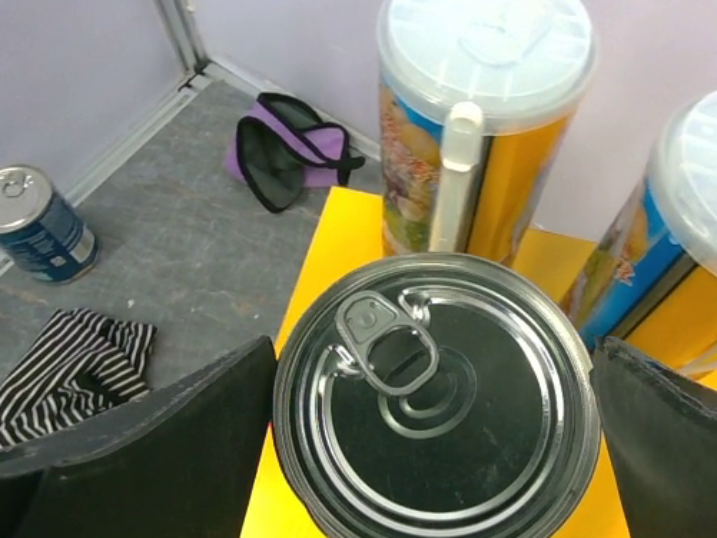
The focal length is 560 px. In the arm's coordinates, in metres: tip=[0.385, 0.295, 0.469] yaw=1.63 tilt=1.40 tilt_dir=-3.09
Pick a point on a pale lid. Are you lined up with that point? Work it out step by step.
Pale lid: at (488, 32)
Where the gripper would land, going straight down: (432, 355)
Error right in the picture ≈ 0.013 m
Error up in the picture ≈ 0.084 m
Picture right, in the arm's axes = (cos(yaw), sin(yaw)) = (cos(1.63), sin(1.63)) = (-0.059, 0.998)
Picture up, in the arm's axes = (-sin(yaw), cos(yaw)) = (-0.998, -0.059)
Move = error right · picture right + error up · picture up = 0.013 · (-0.059, 0.998) + 0.084 · (-0.998, -0.059) = (-0.085, 0.008) m
New position = tip + move = (0.385, 0.295) + (-0.085, 0.008) = (0.300, 0.303) m
Distance to move = √((-0.085)² + 0.008²) = 0.085 m
Lined up (within 0.02 m)? 0.085 ≥ 0.02, so no
